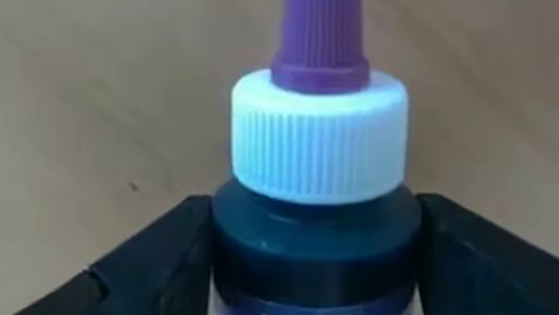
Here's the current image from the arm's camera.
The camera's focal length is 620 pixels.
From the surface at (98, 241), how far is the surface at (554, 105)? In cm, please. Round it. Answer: 9
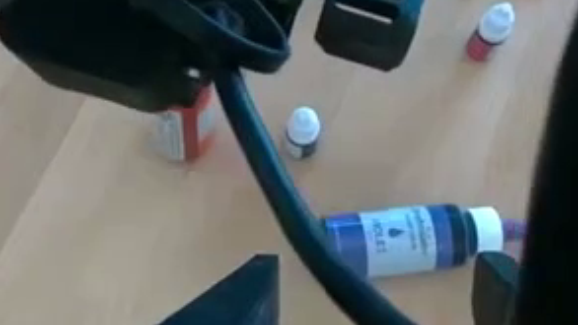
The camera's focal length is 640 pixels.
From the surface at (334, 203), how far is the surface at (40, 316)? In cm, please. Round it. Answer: 17
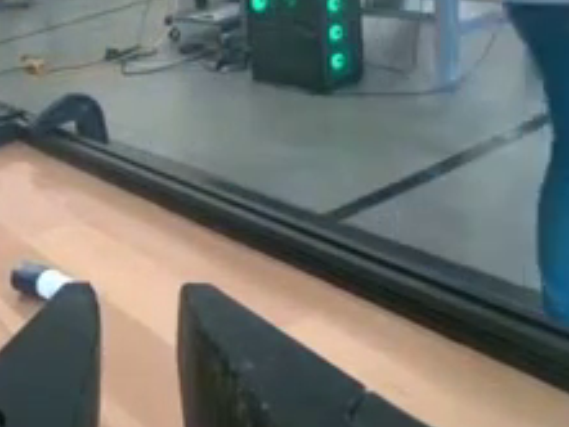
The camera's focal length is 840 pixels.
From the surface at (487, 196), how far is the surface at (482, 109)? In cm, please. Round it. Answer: 73
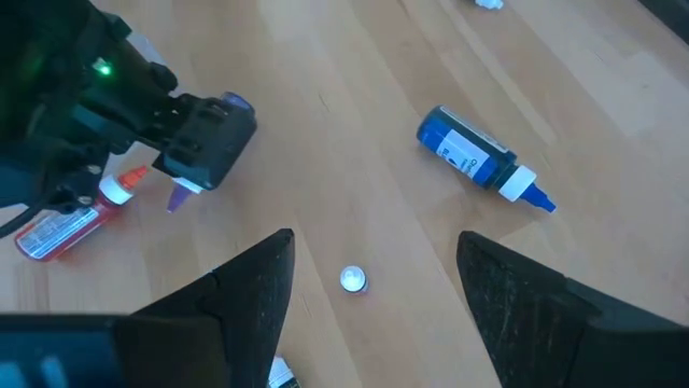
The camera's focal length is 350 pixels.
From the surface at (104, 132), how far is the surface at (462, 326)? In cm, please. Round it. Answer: 27
